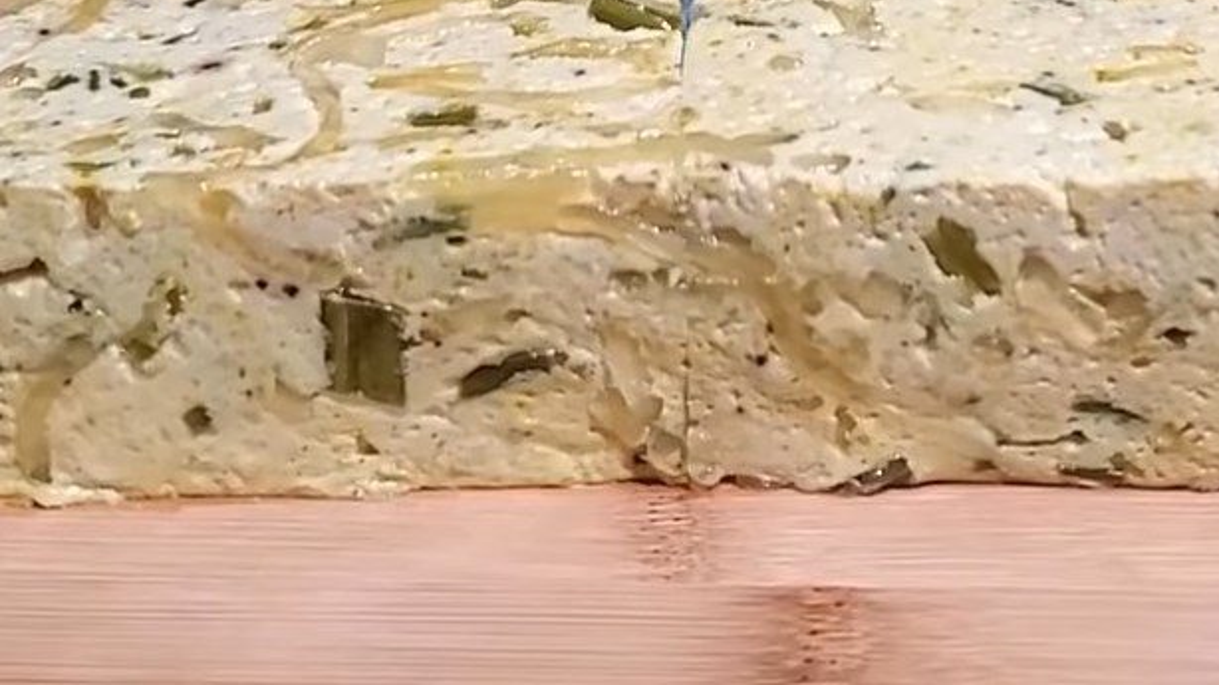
Q: In this photo, does the green chive piece in tofu at (364, 348) lie less than 80 cm from the point the shot was taken from?
a: Yes
b: No
A: a
Q: camera to the point at (1017, 300) distance pls
a: 95 cm
b: 56 cm
A: b
Q: how about the point at (396, 400), is it farther than 90 cm from the camera
a: No
b: Yes
A: a
Q: Looking at this photo, what's the depth of the point at (1180, 449)?
a: 111 cm
b: 218 cm
c: 426 cm
d: 57 cm
A: d
